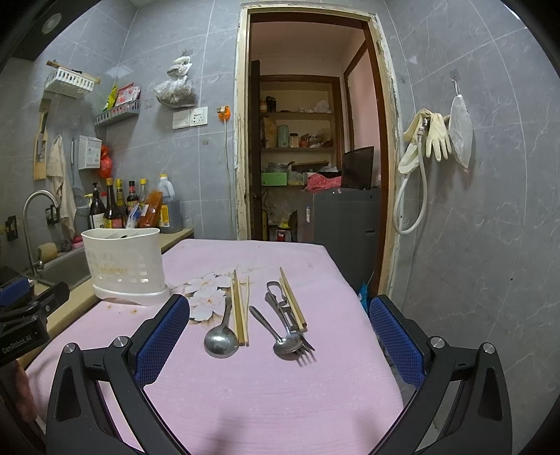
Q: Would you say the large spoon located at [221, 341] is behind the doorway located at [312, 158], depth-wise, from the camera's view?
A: no
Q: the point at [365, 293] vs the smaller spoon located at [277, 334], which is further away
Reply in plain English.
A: The point at [365, 293], by depth.
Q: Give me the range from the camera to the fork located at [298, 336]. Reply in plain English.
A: I'd say 0.26 m.
